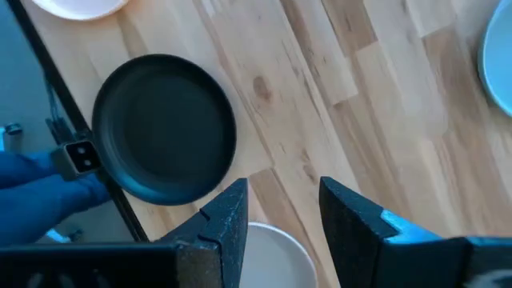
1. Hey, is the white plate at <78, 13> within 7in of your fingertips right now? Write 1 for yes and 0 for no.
0
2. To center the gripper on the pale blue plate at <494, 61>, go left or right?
right
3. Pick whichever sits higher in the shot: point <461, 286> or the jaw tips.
the jaw tips
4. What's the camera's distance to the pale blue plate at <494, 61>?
11.8in
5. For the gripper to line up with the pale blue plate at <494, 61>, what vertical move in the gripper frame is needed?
up by 1.6in
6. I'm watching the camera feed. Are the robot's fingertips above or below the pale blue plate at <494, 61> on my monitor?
below
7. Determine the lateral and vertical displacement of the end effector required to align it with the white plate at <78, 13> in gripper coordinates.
left by 9.9in; up by 3.9in
